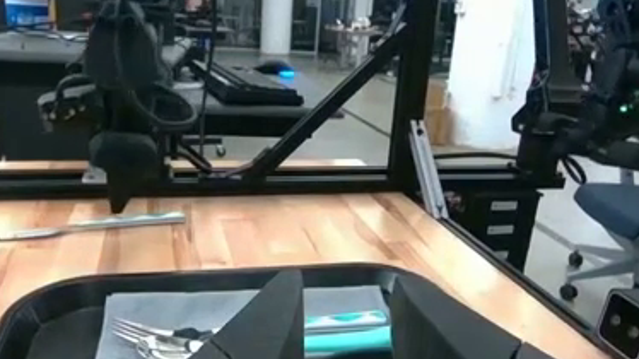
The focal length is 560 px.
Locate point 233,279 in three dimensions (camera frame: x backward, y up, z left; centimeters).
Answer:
(-48.9, -8.9, 7.7)

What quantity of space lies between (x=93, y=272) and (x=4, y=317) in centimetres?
11.6

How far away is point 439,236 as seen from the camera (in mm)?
667

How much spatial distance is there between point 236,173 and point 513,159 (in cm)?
47.6

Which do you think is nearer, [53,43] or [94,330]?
[94,330]

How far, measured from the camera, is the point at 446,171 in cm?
84.8

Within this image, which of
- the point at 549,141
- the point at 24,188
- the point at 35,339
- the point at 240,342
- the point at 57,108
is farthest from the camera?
the point at 549,141

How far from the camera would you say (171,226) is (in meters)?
0.629

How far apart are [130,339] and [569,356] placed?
0.340m

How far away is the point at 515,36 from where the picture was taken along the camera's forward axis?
12.781 ft

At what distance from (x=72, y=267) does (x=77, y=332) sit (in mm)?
113

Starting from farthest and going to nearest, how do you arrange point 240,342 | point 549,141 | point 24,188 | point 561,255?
point 561,255, point 549,141, point 24,188, point 240,342

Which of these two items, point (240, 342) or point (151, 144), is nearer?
point (240, 342)

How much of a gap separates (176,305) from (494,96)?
386.6 centimetres

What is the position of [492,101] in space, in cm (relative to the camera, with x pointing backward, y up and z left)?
(-400.7, 55.1, -123.1)

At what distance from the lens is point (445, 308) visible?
87 mm

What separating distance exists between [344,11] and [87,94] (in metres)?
4.626

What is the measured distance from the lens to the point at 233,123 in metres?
0.999

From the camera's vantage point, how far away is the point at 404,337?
94mm

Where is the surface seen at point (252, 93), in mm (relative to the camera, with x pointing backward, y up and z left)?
(-1071, 166, 131)

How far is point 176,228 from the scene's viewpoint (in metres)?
0.624

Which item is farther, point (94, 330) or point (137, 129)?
point (137, 129)

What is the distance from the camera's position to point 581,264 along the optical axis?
2.668 m
